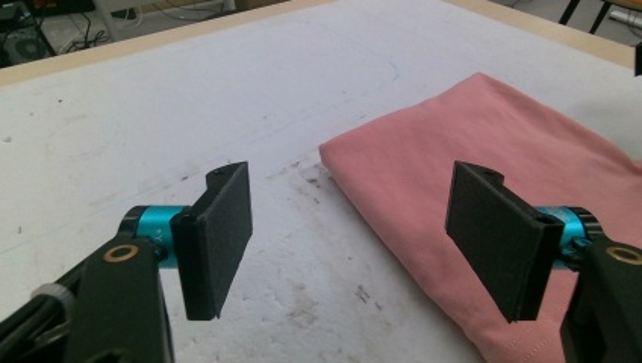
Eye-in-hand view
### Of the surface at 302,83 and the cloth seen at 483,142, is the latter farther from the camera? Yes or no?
No

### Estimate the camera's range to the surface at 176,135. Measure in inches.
9.9 in

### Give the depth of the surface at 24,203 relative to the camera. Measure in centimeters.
20.2 cm

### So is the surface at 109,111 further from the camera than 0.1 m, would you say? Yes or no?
Yes

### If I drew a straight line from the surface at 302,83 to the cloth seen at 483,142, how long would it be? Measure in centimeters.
16.7 cm

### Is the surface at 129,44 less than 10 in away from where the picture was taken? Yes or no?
No

